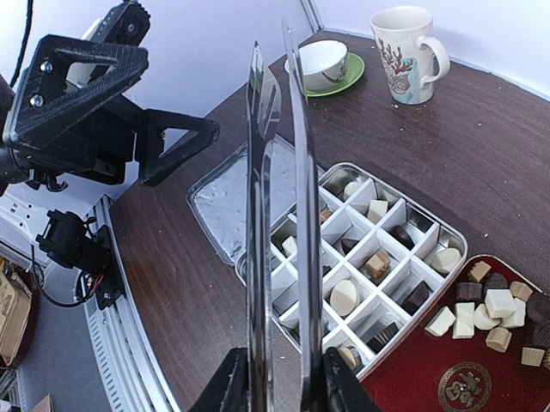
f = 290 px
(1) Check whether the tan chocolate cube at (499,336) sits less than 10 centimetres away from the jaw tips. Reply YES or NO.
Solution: NO
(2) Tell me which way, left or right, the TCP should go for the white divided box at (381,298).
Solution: Right
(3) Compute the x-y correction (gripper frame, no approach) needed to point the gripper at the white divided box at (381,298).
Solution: 9 centimetres right, 9 centimetres down
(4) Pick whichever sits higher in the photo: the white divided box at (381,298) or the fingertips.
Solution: The white divided box at (381,298)
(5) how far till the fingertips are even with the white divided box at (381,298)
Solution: 13 centimetres
